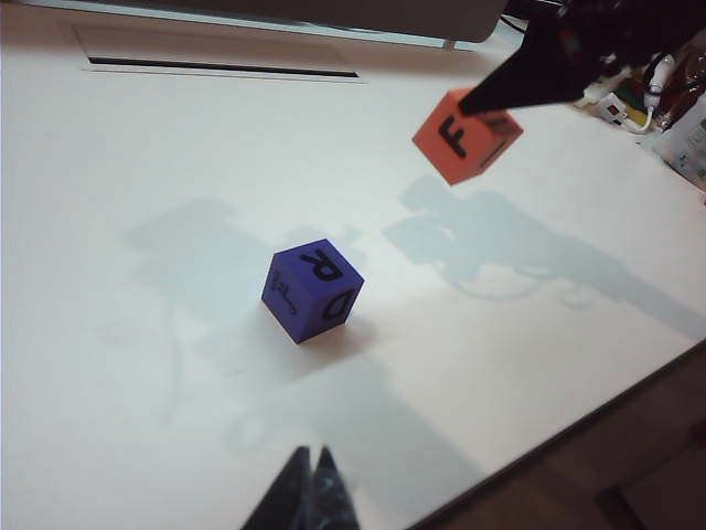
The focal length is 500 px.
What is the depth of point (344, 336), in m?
0.399
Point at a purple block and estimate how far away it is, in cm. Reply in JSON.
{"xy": [312, 288], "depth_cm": 35.4}
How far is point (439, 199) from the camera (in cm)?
59.8
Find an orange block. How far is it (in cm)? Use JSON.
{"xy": [467, 134], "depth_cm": 36.0}
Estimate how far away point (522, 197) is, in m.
0.670
